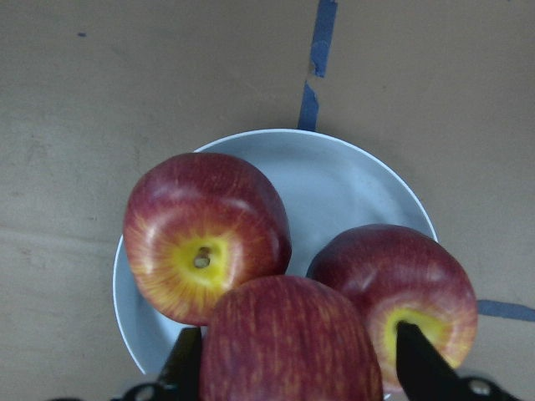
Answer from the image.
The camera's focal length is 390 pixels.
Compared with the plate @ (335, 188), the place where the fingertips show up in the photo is lower.
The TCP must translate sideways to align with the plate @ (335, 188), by 25 millimetres right.
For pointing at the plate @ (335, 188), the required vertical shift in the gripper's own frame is up.
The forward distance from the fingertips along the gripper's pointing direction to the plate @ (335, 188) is 63 millimetres.
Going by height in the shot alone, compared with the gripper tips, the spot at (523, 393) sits lower.
